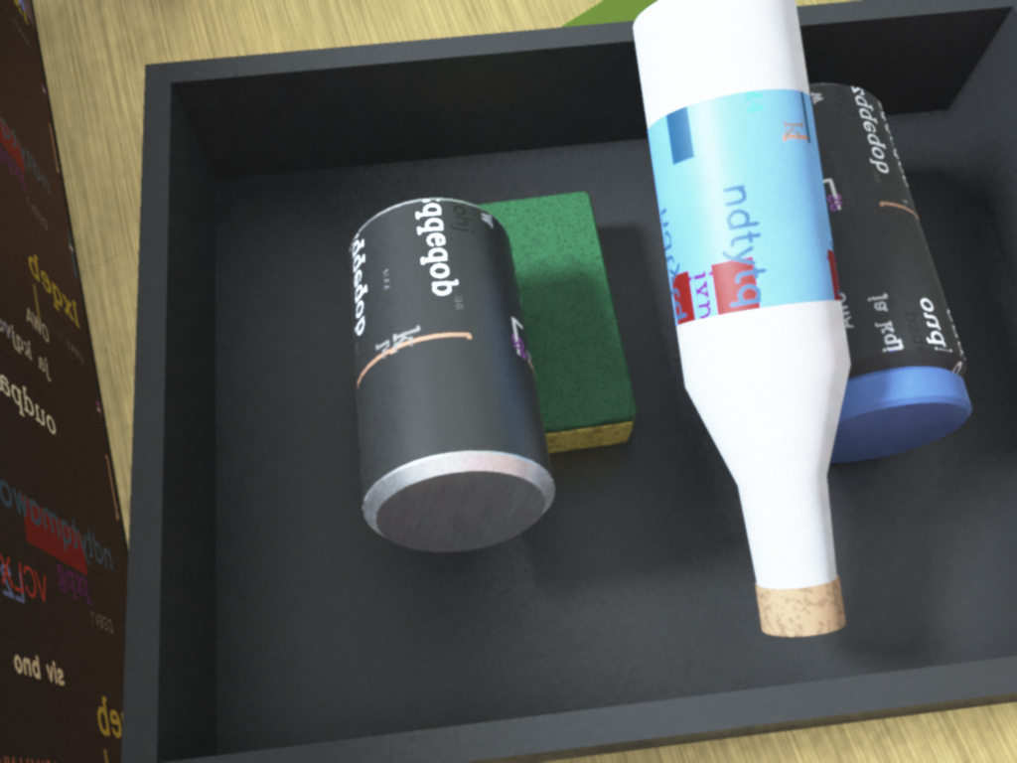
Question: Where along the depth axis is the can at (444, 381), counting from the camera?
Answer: About 0.330m.

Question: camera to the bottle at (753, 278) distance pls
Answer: About 0.341m.

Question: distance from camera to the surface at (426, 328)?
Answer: About 0.343m.

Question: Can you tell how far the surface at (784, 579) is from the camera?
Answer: About 0.354m.

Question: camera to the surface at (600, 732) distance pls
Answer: About 0.325m.

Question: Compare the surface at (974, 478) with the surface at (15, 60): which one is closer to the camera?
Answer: The surface at (974, 478).

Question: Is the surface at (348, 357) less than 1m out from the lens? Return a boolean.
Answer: True

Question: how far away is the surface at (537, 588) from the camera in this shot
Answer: About 0.415m.

